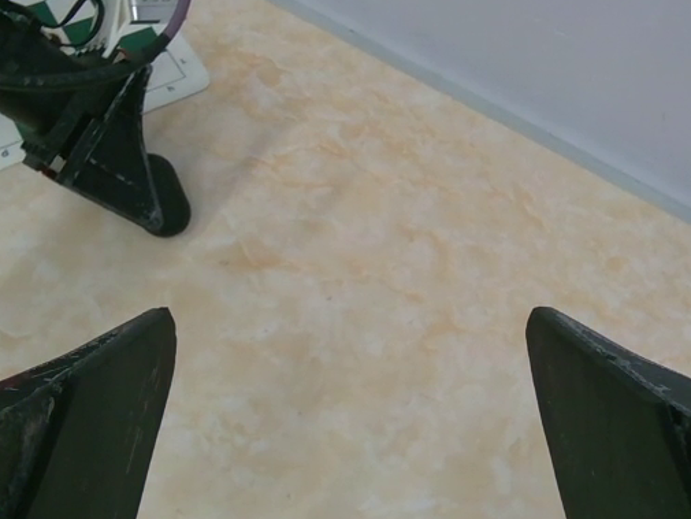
How far away does the spot at column 241, row 510 sit from the point where this was shot in cm? A rough figure will do. Leave out the unit.
Answer: 39
Tell me the distance between the camera and the spot at column 563, row 262. [cm] A rough figure will do. Leave out the unit.
Answer: 50
Seen from the camera, which is farther off, the spot at column 114, row 470 or the spot at column 493, row 308?
Answer: spot at column 493, row 308
